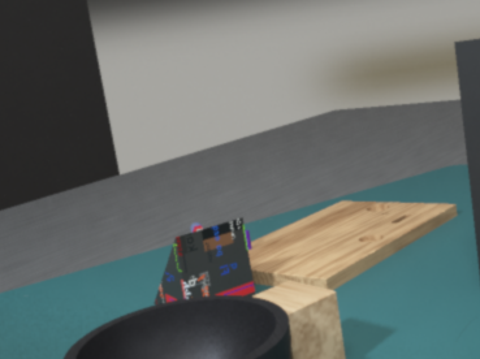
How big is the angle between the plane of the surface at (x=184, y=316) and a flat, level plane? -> 85°
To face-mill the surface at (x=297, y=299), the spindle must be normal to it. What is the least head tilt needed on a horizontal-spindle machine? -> 89°
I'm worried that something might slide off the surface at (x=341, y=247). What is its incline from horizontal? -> 0°
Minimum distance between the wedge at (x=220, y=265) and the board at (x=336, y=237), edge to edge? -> 6 millimetres
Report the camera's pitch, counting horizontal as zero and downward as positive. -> 10°
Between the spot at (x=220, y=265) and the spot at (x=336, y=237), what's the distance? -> 113 millimetres
